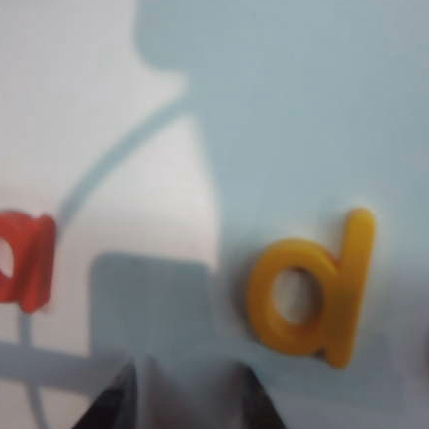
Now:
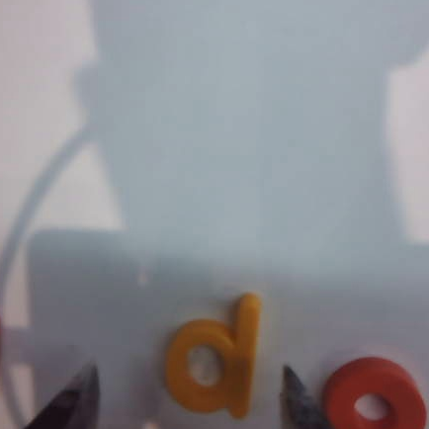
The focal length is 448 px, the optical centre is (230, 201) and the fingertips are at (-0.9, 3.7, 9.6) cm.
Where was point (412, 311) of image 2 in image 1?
out of view
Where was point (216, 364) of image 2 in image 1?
[312, 297]
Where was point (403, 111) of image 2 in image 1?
out of view
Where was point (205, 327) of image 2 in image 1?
[300, 247]
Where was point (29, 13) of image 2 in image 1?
out of view
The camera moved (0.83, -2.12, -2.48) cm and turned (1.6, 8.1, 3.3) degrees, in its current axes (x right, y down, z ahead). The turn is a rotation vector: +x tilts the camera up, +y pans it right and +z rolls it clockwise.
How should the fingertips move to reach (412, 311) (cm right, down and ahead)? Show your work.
In image 1: out of view, so can't triangulate
Estimated depth ~ 11.3 cm
Right of the camera = (x - centre x) * depth / focal length = (412 - 230) * 11.3 / 448 = 4.6 cm
Down from the camera = (y - centre y) * depth / focal length = (311 - 201) * 11.3 / 448 = 2.8 cm
Offset = (right, down, depth) - fingertips = (4.6, 2.8, 11.3) - (-0.9, 3.7, 9.6) = (5.5, -0.9, 1.7) cm
If I closed now, would that point be between the fingertips? no
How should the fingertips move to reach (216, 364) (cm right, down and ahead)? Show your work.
In image 1: (312, 297)
Lens distortion: small
With the camera's turn undone = (312, 297) rotated by (-1.6, -8.1, -3.3) degrees = (254, 305)
Parallax in y = 305 - 364 = -59 px
Pixels from centre = 305 - 201 = 104 px
Depth = (focal length * move down - pixels from centre * move ahead) / parallax = (448 * (-2.12) - 104 * (-2.48)) / (-59) = (-949.76 - (-257.92)) / (-59) = -691.84 / (-59) = 11.7 cm
Right of the camera = (x - centre x) * depth / focal length = (216 - 230) * 11.7 / 448 = -0.4 cm
Down from the camera = (y - centre y) * depth / focal length = (364 - 201) * 11.7 / 448 = 4.3 cm
Offset = (right, down, depth) - fingertips = (-0.4, 4.3, 11.7) - (-0.9, 3.7, 9.6) = (0.5, 0.6, 2.1) cm
If I closed now, would that point be between the fingertips? no
